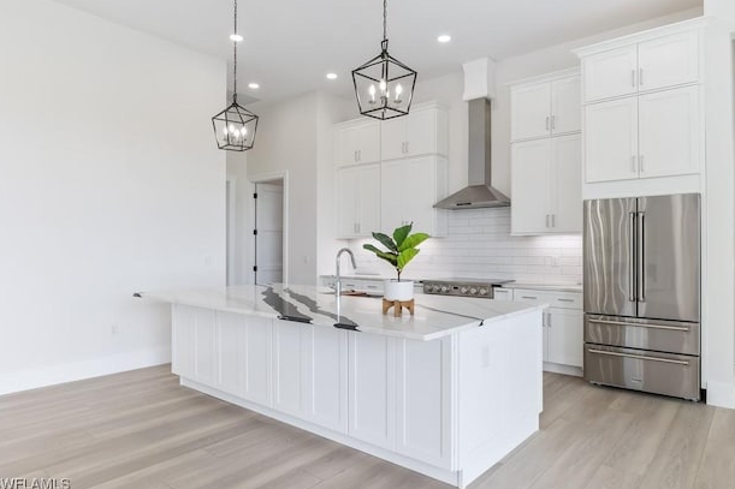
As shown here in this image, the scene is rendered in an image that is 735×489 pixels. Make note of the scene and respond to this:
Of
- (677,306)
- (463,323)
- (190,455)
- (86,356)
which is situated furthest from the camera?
(86,356)

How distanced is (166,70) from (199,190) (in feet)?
4.28

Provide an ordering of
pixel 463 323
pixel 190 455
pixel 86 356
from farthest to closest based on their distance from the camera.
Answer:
1. pixel 86 356
2. pixel 190 455
3. pixel 463 323

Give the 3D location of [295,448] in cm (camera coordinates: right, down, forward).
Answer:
(-44, 124, 291)

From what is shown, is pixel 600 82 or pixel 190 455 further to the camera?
pixel 600 82

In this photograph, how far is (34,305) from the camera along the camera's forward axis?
4165mm

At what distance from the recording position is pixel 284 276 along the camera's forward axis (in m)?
7.02

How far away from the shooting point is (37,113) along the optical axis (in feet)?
13.7

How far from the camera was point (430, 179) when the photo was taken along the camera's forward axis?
19.0 feet

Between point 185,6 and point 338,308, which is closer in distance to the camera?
point 338,308

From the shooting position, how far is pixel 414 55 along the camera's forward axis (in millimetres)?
5433

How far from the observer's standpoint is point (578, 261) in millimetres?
4997

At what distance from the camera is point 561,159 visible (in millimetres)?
4749

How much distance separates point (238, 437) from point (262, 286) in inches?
62.5

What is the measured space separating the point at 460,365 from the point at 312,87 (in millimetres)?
5104

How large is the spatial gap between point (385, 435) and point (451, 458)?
0.42 metres

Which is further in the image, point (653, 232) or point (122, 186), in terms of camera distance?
point (122, 186)

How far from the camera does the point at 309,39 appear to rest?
504 cm

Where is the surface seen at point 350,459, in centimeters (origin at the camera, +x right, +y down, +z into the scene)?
(-10, 124, 275)

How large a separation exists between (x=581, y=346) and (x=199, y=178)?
4352mm

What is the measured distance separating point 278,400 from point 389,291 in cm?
115

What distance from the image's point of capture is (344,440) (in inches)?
116

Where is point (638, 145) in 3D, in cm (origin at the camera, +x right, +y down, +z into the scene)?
(229, -83, 401)
